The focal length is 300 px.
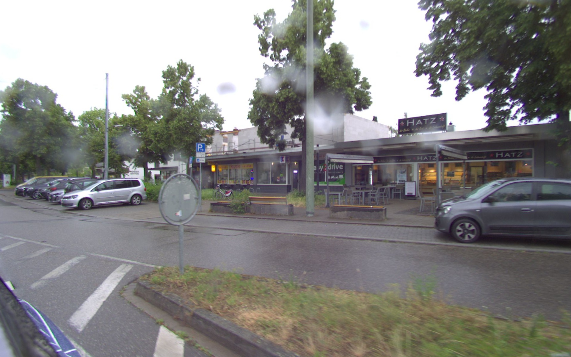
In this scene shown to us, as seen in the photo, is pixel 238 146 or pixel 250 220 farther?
pixel 238 146

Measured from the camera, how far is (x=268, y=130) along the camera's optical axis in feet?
63.8

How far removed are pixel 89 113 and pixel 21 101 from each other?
7.78 m

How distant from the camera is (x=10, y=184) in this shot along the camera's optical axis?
165 ft

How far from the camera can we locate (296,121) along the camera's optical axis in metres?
20.3

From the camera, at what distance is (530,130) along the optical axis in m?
14.3

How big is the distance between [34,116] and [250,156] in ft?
89.0

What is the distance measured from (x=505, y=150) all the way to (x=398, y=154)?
5730mm

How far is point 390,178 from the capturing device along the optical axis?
86.5 ft

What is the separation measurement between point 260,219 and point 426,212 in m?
7.05

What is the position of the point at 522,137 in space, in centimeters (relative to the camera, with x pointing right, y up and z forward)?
(1198, 193, 1474)

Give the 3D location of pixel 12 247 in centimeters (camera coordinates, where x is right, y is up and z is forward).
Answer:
(-602, -154, 665)

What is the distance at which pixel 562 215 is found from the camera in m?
6.40

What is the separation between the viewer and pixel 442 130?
1721cm

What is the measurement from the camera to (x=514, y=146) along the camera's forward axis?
1594cm

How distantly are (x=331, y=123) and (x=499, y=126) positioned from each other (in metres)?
11.7

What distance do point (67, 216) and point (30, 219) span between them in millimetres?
1528

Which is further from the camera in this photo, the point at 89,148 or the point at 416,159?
the point at 89,148

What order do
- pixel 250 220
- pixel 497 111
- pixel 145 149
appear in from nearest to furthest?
pixel 250 220 < pixel 497 111 < pixel 145 149

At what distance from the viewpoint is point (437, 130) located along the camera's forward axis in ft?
57.0

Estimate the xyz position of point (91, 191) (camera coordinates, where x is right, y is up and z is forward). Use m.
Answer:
(-10.48, -0.77, 16.36)

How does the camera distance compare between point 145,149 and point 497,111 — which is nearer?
point 497,111

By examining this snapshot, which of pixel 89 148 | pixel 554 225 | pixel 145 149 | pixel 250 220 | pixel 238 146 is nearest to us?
pixel 554 225
